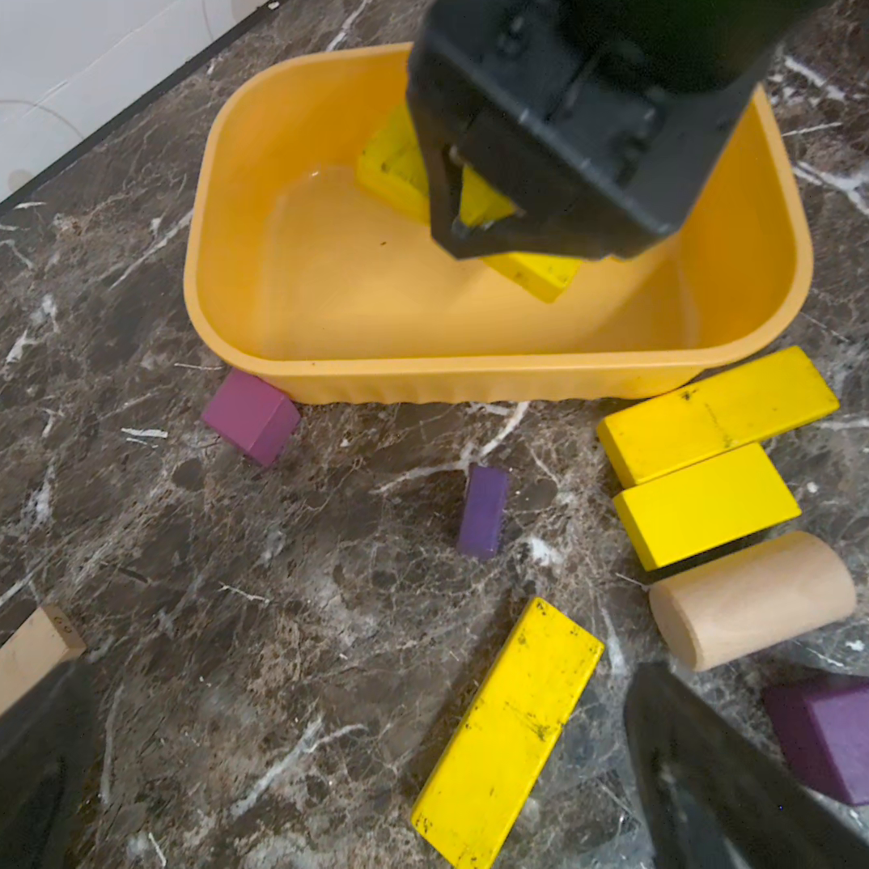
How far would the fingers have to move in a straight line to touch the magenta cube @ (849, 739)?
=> 18.4 cm
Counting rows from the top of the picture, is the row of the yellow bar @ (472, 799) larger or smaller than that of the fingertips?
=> larger
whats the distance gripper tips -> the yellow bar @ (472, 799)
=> 14.1 cm
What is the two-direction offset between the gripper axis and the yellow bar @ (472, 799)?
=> right by 4.0 cm and down by 12.6 cm
